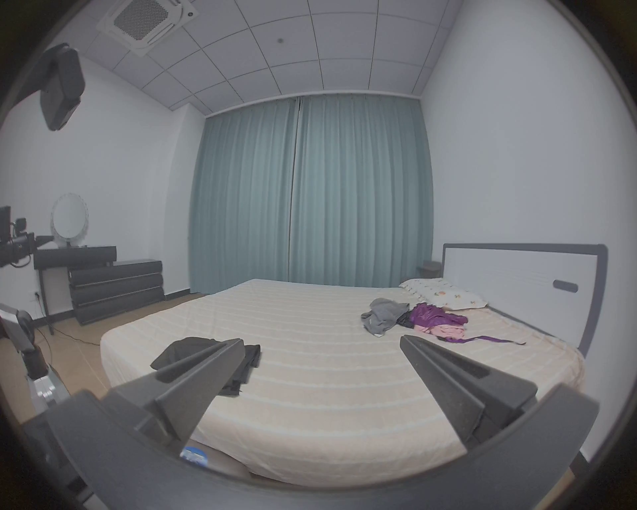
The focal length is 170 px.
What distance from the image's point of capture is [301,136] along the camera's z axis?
6.292 feet

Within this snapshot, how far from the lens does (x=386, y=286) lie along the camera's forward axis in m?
1.884

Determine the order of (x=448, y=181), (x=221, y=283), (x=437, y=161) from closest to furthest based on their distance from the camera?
(x=448, y=181) → (x=437, y=161) → (x=221, y=283)

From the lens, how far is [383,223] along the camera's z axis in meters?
1.851

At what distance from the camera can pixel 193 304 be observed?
90.1 cm

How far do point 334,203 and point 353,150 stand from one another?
0.707 meters

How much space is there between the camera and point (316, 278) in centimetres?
197.8

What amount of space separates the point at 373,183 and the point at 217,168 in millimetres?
2152

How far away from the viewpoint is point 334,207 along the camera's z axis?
191.4 cm

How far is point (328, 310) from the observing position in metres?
0.999

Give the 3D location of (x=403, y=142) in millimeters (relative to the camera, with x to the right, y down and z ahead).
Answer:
(1059, -1383, 1751)

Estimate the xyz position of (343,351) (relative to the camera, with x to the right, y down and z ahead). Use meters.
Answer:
(0.095, 0.355, 0.586)

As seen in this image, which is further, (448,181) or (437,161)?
(437,161)

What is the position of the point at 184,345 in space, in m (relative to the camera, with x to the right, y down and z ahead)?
(-0.472, 0.319, 0.469)

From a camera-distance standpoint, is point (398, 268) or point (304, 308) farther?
point (398, 268)

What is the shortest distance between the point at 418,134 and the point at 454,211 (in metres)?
1.167

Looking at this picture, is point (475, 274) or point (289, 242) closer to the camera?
point (475, 274)

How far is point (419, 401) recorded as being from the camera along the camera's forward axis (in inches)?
12.62

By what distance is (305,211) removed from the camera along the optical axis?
77.17 inches

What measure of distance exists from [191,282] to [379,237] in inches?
107.97

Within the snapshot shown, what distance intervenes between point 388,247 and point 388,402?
5.606 ft

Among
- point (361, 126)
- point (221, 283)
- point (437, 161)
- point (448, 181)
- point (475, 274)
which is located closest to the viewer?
point (475, 274)

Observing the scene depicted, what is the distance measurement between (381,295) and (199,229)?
98.38 inches
